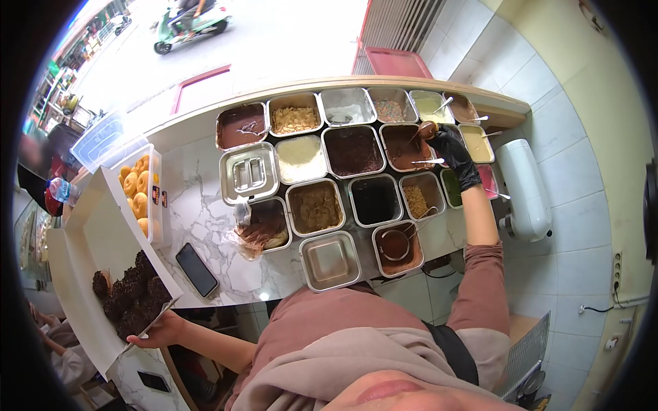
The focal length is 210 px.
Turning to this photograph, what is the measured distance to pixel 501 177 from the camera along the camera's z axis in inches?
29.41

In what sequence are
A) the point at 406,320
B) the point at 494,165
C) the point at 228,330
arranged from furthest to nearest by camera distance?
the point at 228,330 → the point at 494,165 → the point at 406,320

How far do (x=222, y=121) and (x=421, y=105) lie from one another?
59.6cm

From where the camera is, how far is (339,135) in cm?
51.5

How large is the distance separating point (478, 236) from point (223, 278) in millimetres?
607

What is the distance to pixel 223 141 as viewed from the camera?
1.536ft

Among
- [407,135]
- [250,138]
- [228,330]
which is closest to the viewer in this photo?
[250,138]

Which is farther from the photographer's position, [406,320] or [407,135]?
[407,135]

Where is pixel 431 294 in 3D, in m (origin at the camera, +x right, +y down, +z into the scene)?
(0.687, 0.604, 1.349)

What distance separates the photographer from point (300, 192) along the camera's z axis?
1.665ft

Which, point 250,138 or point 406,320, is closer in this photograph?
point 406,320

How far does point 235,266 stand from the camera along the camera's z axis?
489mm

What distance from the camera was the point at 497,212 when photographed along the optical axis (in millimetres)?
837

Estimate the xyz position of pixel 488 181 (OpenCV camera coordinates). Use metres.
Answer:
(0.501, -0.100, 0.562)

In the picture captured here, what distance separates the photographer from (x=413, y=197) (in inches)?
22.18

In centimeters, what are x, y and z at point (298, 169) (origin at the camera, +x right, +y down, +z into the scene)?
(-9.1, -9.9, 48.8)

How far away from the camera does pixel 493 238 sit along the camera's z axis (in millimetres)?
330

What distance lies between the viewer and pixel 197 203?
19.94 inches

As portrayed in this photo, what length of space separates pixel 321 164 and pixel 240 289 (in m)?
0.38

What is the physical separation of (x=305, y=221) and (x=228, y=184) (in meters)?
0.20

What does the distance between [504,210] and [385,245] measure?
77.8cm

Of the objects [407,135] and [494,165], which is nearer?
[407,135]

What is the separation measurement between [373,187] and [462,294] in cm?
33.0
